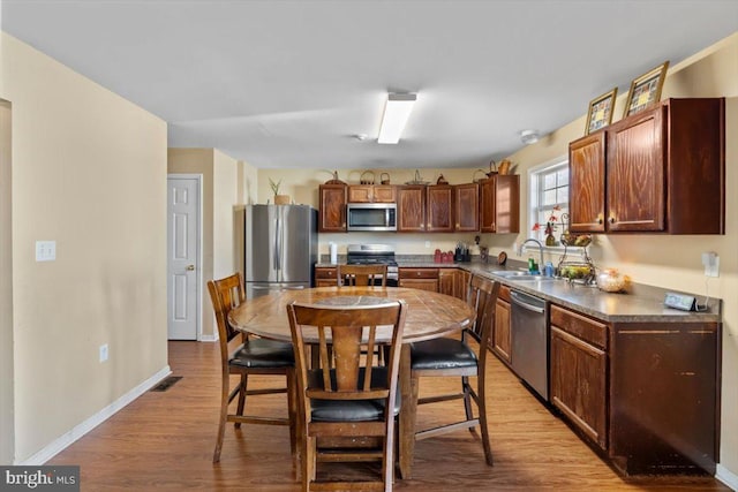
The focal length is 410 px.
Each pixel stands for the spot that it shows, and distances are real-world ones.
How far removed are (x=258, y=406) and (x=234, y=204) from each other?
3046 millimetres

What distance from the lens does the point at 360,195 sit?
5.70 m

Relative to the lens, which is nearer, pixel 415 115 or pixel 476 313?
pixel 476 313

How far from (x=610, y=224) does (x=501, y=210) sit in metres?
2.36

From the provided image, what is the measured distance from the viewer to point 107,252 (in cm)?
278

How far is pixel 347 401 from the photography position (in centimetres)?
175

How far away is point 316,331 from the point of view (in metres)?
1.79

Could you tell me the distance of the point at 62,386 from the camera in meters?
2.39

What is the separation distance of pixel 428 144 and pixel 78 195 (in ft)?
10.5

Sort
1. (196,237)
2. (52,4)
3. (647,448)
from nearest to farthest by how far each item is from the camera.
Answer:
(52,4) < (647,448) < (196,237)

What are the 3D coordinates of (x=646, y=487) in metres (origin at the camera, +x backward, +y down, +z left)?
(-2.02, 1.20, -1.37)

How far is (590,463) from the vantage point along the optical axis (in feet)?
7.32

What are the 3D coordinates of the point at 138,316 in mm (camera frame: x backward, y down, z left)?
(-3145, 541, 1769)

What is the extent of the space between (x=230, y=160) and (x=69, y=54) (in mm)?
2827

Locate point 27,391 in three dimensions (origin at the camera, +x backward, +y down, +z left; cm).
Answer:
(-215, 76, 180)

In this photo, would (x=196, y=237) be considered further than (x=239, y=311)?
Yes

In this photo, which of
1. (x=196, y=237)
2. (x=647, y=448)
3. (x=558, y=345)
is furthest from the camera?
(x=196, y=237)

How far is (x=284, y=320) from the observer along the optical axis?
203 centimetres

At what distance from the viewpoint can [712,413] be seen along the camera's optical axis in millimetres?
2078

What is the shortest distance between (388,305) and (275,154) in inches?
152

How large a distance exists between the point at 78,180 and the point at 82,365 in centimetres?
115

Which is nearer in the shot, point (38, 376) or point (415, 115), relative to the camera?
point (38, 376)

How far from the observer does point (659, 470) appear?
2.11m
